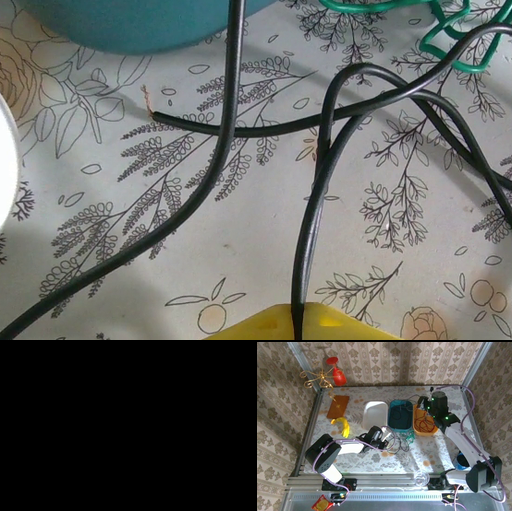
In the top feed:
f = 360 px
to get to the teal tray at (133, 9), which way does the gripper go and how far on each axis Roughly 0.044 meters left, 0.074 meters up and 0.037 meters forward.
